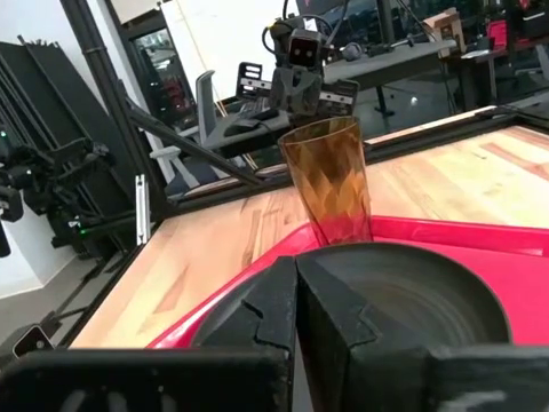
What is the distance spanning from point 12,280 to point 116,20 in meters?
2.37

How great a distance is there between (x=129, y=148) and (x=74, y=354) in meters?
0.77

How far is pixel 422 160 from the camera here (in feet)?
2.23

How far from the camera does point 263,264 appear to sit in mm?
460

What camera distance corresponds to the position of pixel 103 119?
10.185 feet

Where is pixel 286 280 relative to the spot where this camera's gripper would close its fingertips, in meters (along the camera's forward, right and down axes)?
(-0.025, -0.004, -0.002)

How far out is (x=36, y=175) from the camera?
0.76 metres

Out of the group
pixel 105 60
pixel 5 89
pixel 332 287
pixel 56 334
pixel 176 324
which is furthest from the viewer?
pixel 5 89

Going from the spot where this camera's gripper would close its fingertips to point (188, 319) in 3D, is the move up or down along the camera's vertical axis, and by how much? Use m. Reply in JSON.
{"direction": "down", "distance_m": 0.101}

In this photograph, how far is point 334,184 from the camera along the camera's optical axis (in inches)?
16.58

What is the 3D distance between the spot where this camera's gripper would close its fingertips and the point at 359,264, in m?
0.30

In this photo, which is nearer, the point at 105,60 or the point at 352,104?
the point at 352,104

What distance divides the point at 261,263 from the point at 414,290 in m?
0.18

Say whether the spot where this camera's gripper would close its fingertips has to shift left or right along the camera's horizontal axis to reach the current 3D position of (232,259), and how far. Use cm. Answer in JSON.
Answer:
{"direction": "left", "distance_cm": 6.8}

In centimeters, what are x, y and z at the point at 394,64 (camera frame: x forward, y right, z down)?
(106.0, 33.8, -40.0)

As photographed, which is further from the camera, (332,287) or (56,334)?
(56,334)

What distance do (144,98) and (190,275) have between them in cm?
338.5

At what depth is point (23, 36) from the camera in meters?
2.83

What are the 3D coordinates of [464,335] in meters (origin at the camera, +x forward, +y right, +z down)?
(0.291, 0.148, 0.101)

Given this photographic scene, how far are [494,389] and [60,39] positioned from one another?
3.85 metres

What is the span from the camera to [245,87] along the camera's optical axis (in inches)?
23.03

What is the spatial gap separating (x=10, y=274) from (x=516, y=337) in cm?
312.5

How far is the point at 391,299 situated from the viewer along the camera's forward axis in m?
0.36

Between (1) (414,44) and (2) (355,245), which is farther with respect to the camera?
(1) (414,44)

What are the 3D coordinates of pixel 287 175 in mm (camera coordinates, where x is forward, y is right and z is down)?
(768, 27, -62)

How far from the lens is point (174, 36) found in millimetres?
2926

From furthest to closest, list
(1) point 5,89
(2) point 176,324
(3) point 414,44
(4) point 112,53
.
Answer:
(4) point 112,53 → (1) point 5,89 → (3) point 414,44 → (2) point 176,324
